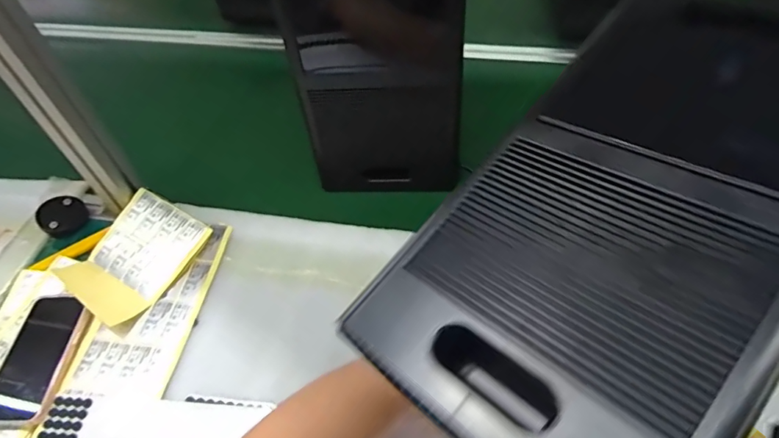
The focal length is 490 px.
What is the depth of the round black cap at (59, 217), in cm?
66.9
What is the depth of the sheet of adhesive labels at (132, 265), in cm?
60.6
